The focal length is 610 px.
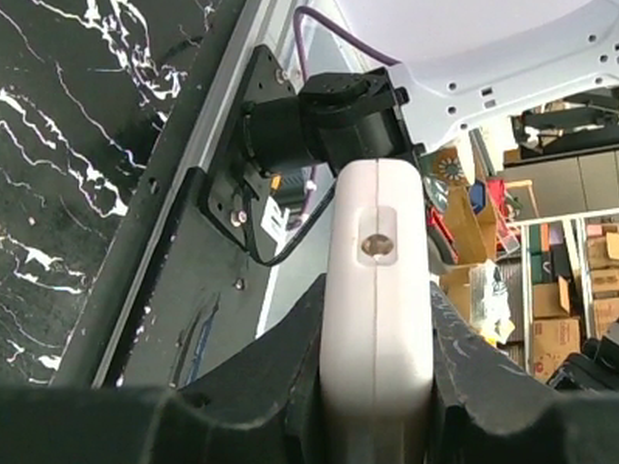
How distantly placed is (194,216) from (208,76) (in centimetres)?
12.7

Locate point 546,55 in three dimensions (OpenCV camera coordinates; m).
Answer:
(0.176, -0.132, 0.428)

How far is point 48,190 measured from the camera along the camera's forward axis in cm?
36.2

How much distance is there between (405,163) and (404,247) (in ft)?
0.073

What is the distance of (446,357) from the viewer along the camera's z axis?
92 millimetres

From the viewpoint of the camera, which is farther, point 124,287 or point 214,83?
point 214,83

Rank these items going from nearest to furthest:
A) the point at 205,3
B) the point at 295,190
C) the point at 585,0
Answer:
the point at 205,3, the point at 295,190, the point at 585,0

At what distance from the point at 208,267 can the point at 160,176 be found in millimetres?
78

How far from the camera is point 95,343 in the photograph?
0.384 meters

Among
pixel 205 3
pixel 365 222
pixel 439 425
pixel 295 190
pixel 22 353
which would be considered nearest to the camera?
pixel 439 425

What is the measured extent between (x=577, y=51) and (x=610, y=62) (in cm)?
2.7

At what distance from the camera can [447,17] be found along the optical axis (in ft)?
2.524

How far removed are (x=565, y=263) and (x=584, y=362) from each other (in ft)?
12.362

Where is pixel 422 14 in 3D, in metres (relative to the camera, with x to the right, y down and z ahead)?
(0.149, -0.286, 0.775)

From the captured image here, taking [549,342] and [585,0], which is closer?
[585,0]

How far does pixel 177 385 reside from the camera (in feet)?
1.416

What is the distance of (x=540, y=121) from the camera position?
1.375 m

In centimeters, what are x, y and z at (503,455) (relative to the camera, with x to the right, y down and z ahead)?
(1.5, 1.7, 4.5)

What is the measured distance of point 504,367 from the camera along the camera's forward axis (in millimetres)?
88

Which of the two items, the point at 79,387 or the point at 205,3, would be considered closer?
the point at 79,387

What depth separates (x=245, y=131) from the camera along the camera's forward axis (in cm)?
51.9

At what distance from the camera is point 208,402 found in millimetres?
75

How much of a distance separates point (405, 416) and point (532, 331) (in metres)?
3.692
